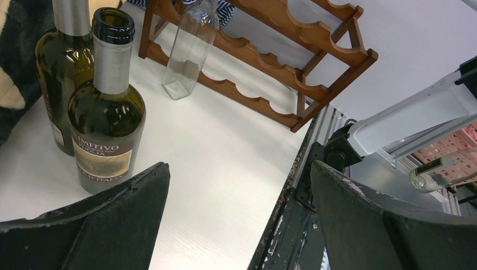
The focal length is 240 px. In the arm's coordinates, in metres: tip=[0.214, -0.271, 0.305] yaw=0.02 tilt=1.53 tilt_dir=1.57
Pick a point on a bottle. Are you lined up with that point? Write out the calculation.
Bottle: at (106, 109)
Where the gripper would land, going straight down: (161, 256)
Offset right in the image ≈ -0.099 m
Offset up in the image ≈ 0.083 m
Image right, in the arm's axes = (cos(yaw), sin(yaw)) = (cos(0.02), sin(0.02)) = (1.000, 0.020)
Image up, in the arm's axes = (-sin(yaw), cos(yaw)) = (-0.020, 1.000)
Move = offset right × image right + offset up × image up = -0.099 × (1.000, 0.020) + 0.083 × (-0.020, 1.000) = (-0.101, 0.081) m
Target = tip + move = (0.214, -0.271) + (-0.101, 0.081) = (0.113, -0.190) m
Length of the move = √((-0.101)² + 0.081²) = 0.129 m
Lined up (within 0.02 m)? 0.129 ≥ 0.02, so no
